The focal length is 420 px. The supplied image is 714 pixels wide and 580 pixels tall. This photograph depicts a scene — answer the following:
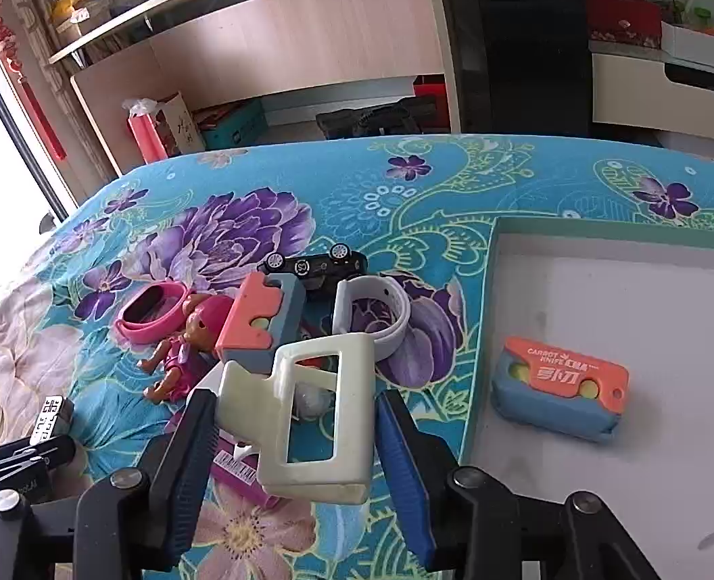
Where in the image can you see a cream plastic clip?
(308,424)

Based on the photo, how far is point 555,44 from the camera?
0.941 meters

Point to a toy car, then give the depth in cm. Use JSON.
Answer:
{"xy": [318, 266], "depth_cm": 26.7}

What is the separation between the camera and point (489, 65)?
3.468 ft

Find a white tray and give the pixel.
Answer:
(700, 560)

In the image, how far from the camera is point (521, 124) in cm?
114.6

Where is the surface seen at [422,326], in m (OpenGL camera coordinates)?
(0.040, -0.022, -0.253)

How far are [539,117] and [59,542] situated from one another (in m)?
1.359

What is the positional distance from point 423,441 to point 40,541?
0.087 m

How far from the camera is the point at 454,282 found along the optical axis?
0.895 ft

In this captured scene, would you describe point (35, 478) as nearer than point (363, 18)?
Yes

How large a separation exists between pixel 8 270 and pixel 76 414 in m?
1.836

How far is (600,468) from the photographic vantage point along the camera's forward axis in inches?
6.29

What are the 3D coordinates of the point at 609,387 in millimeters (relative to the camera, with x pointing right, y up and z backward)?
(122, -45, -167)

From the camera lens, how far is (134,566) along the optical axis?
5.0 centimetres

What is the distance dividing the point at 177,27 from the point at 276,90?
50.4cm

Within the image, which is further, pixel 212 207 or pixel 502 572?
pixel 212 207

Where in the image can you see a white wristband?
(379, 320)

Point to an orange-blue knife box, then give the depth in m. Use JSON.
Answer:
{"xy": [558, 394], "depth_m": 0.174}

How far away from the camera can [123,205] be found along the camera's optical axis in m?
0.469

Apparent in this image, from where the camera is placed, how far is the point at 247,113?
161.2 cm

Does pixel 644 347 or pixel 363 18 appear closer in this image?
pixel 644 347
